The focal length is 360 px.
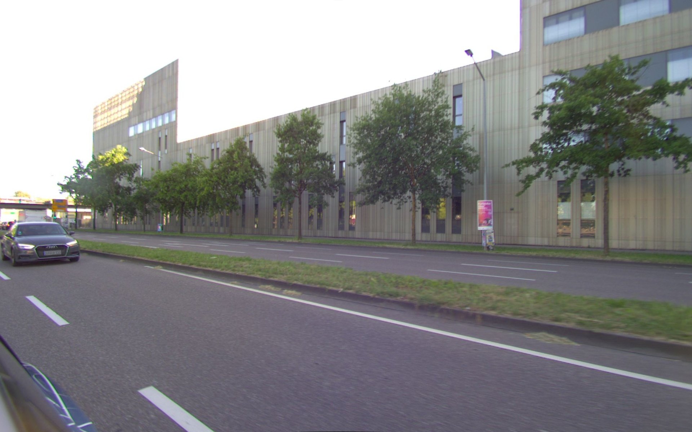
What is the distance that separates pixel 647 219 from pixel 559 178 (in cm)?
512

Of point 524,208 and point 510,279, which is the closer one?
point 510,279

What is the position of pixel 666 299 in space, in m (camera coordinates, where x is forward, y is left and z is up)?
(6.41, -5.81, -1.47)

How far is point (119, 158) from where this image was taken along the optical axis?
5277 centimetres

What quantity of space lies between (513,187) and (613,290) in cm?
1948

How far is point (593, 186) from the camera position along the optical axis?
22.4 meters

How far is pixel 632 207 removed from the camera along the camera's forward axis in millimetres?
21200

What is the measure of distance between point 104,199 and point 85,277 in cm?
5358

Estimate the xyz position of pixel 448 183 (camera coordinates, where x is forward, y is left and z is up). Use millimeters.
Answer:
(23281, -6984, 1957)

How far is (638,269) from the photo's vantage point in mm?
12139

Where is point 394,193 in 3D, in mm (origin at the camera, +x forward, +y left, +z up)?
(24958, -3747, 1403)

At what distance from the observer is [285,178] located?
95.8 feet

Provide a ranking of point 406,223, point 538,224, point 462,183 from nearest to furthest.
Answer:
point 462,183, point 538,224, point 406,223

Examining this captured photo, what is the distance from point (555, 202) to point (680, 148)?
397 inches

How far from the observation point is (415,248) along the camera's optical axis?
21.0 metres

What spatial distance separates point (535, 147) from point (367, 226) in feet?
54.0

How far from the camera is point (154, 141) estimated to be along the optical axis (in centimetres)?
6212

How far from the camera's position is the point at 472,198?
27153mm

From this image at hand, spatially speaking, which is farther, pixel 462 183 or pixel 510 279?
pixel 462 183

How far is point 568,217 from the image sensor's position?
2336 cm

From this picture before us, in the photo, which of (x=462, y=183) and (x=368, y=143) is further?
(x=462, y=183)

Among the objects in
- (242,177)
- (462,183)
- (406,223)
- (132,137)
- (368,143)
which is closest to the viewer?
(368,143)

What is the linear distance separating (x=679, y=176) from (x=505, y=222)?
31.0 feet
